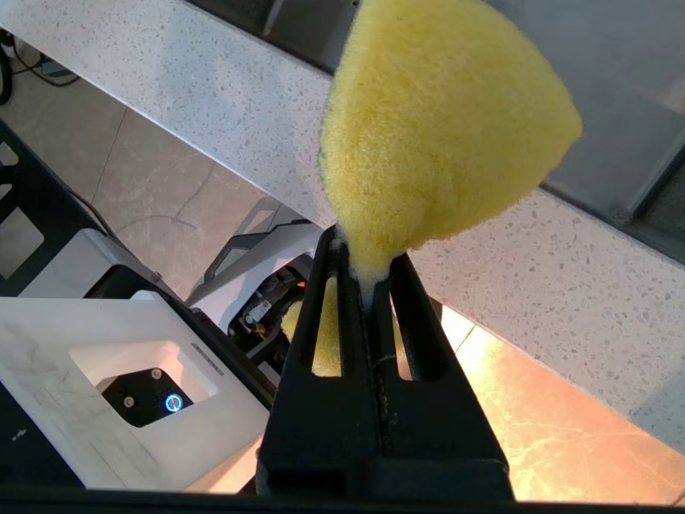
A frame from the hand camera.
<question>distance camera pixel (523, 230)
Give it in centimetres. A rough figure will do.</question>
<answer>Approx. 31 centimetres.</answer>
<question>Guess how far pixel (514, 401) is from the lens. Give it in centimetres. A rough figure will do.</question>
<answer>Approx. 117 centimetres.</answer>
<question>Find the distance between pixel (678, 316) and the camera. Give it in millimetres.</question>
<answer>Approx. 295 millimetres.</answer>
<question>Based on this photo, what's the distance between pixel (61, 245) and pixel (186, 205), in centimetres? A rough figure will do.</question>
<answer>Approx. 100 centimetres.</answer>
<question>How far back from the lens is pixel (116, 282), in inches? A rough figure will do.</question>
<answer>Approx. 17 inches.</answer>
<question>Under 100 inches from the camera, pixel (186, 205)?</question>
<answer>Yep.</answer>
